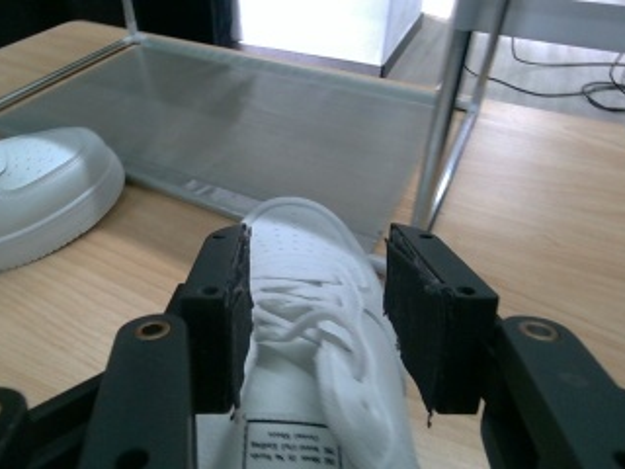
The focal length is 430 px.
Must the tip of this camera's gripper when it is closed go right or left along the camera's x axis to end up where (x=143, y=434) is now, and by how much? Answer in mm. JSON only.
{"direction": "left", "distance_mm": 21}

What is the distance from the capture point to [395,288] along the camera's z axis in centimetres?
9.8

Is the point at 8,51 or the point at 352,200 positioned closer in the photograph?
the point at 352,200

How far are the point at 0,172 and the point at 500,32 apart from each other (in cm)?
30.4

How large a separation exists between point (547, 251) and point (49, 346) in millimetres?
347

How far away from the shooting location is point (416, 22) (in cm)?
228.7

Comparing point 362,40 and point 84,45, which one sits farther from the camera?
point 362,40

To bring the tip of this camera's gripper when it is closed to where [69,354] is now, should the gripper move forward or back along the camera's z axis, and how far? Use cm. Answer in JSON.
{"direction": "forward", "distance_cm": 13.5}

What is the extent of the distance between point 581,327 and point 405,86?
321 mm

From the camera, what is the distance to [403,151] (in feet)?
1.324

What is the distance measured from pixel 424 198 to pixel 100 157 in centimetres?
24.0

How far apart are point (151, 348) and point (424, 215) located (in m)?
0.213

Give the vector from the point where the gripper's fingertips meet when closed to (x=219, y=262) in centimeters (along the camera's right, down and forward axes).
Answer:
(-1.9, -0.1, -2.8)

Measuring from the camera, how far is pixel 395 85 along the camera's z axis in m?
0.498

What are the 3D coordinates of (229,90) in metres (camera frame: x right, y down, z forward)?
(-0.096, -0.165, 0.483)

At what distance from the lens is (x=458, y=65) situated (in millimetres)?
195

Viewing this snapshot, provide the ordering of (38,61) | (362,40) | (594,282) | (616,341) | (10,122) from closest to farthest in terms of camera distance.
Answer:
(616,341) < (594,282) < (10,122) < (38,61) < (362,40)

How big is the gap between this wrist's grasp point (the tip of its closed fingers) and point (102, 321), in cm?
21.0

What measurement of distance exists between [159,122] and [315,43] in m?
1.768

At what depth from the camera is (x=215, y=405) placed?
7.7cm

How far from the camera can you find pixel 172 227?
328 millimetres

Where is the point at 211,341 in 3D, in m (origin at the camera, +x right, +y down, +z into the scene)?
(-0.018, 0.019, 0.074)

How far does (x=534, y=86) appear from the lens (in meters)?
1.879

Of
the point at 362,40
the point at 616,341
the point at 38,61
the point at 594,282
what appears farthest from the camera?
the point at 362,40

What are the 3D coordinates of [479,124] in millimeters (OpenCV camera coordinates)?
(171, -113, 447)

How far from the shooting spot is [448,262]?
85 mm
